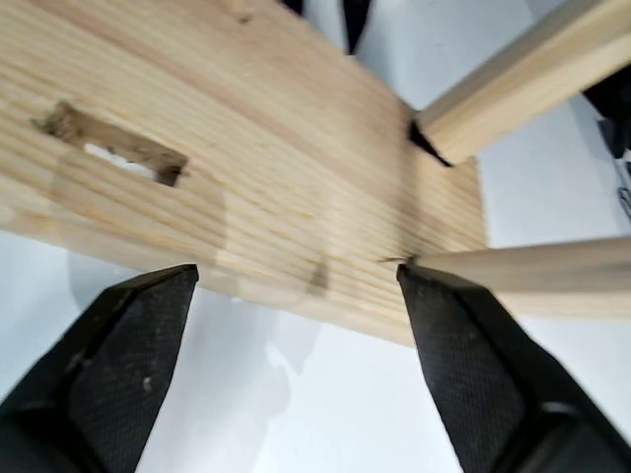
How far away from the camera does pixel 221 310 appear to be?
11.7 cm

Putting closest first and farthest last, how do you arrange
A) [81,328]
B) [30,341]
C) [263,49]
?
[81,328]
[30,341]
[263,49]

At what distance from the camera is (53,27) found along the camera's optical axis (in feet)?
0.312

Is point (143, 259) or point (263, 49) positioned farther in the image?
point (263, 49)

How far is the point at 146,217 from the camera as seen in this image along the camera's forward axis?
92 millimetres

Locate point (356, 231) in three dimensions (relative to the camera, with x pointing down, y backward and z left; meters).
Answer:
(-0.010, -0.134, -0.021)

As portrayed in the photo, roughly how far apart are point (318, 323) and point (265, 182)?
0.066 meters

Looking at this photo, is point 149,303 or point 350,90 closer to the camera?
point 149,303

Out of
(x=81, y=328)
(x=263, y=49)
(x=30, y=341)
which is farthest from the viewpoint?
(x=263, y=49)

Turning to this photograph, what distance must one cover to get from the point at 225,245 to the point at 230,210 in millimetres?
14

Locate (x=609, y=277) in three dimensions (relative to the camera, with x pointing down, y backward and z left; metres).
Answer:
(0.007, -0.082, -0.083)

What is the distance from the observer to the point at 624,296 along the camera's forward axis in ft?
0.269

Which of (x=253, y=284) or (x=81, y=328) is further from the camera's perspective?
(x=253, y=284)

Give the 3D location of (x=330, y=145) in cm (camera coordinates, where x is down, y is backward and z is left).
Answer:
(-5.1, -14.2, -1.0)

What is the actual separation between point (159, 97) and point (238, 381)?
0.107 metres

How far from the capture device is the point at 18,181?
7.8 centimetres

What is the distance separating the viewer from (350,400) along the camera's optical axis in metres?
0.132

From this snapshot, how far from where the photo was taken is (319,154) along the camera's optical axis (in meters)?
0.137

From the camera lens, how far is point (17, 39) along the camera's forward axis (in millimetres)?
88

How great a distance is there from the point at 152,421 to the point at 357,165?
0.420ft

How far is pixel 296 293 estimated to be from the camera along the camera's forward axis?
0.113 meters

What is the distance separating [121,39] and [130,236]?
7.5 cm

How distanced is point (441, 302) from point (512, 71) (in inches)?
4.92
